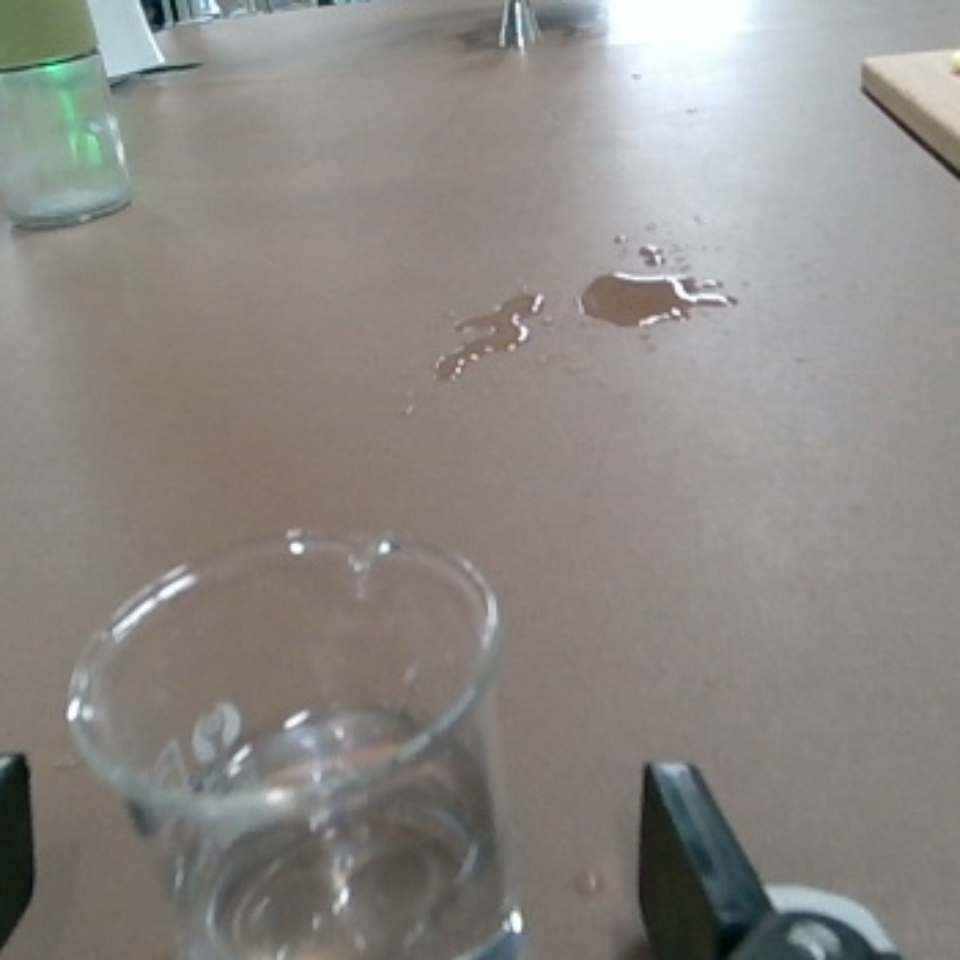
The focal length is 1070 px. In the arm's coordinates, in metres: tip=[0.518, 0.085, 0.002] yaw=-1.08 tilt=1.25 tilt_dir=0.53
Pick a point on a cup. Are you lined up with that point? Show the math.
Cup: pixel (283, 709)
Spot straight below the gripper: (346, 786)
Error right in the image ≈ -0.015 m
Error up in the image ≈ 0.032 m
Image right, in the arm's axes = (cos(yaw), sin(yaw)) = (cos(-1.08), sin(-1.08)) = (0.471, -0.882)
Image up, in the arm's axes = (-sin(yaw), cos(yaw)) = (0.882, 0.471)
Move = error right × image right + error up × image up = -0.015 × (0.471, -0.882) + 0.032 × (0.882, 0.471) = (0.021, 0.028) m
Target = tip + move = (0.518, 0.085) + (0.021, 0.028) = (0.539, 0.113) m
Length of the move = √(0.021² + 0.028²) = 0.035 m
Lined up (within 0.02 m)? 0.035 ≥ 0.02, so no
